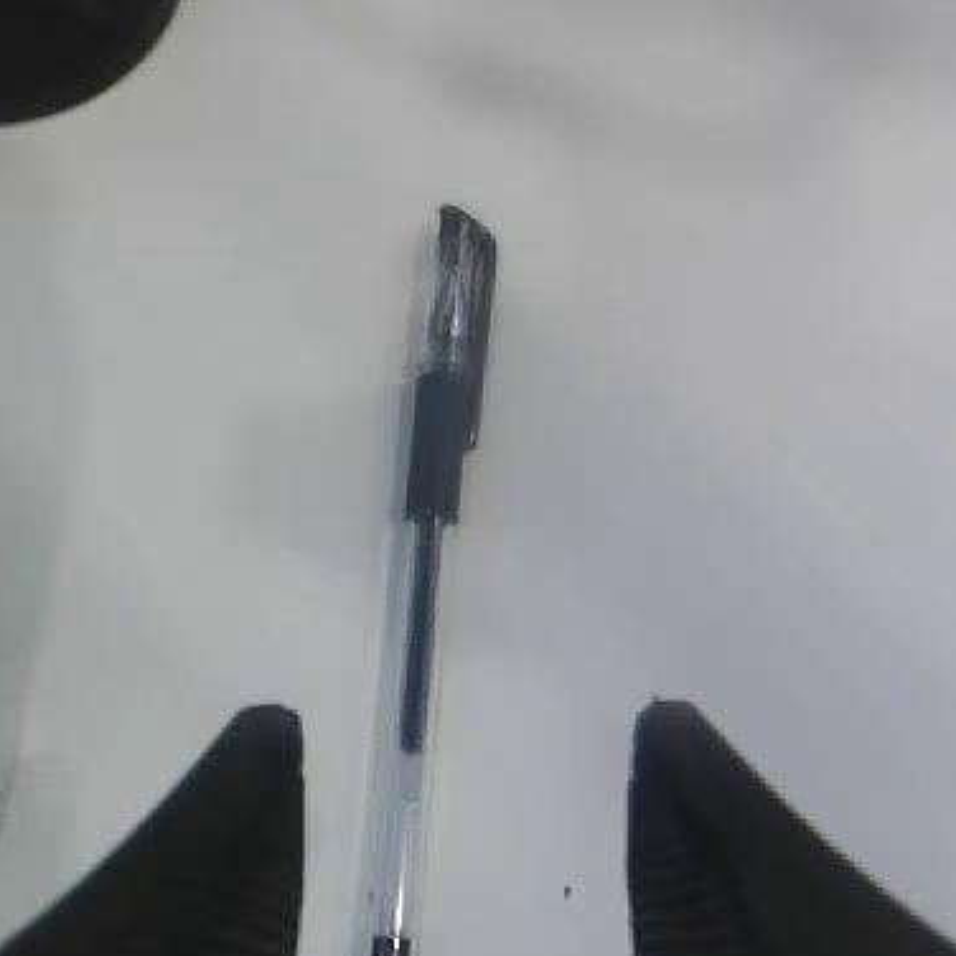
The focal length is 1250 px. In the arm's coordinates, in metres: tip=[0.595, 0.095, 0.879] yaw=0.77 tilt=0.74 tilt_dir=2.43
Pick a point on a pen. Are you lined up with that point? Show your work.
Pen: pixel (423, 583)
Going straight down, the gripper lands at: (508, 864)
Error right in the picture ≈ -0.015 m
Error up in the picture ≈ 0.049 m
Picture right, in the arm's axes = (cos(yaw), sin(yaw)) = (cos(0.77), sin(0.77)) = (0.718, 0.696)
Picture up, in the arm's axes = (-sin(yaw), cos(yaw)) = (-0.696, 0.718)
Move = error right × picture right + error up × picture up = -0.015 × (0.718, 0.696) + 0.049 × (-0.696, 0.718) = (-0.045, 0.025) m
New position = tip + move = (0.595, 0.095) + (-0.045, 0.025) = (0.550, 0.120) m
Length of the move = √((-0.045)² + 0.025²) = 0.051 m
Lined up (within 0.02 m)? 0.051 ≥ 0.02, so no
